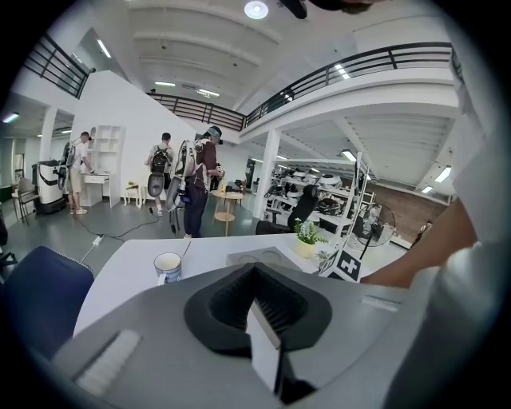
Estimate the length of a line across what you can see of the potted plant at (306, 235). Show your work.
Real size ≈ 14.6 cm
Opposite edges: (294, 247), (314, 228)
Size in pixels = √((314 − 294)² + (247 − 228)²) = 28 px
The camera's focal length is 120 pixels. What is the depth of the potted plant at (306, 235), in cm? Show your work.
Depth = focal length × real size ÷ size in pixels = 120 × 14.6 ÷ 28 = 62.6 cm
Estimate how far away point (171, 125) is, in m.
2.287
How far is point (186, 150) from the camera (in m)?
1.193
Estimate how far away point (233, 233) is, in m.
2.132
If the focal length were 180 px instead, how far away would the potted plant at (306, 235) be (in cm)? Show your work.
Depth = focal length × real size ÷ size in pixels = 180 × 14.6 ÷ 28 = 93.9 cm
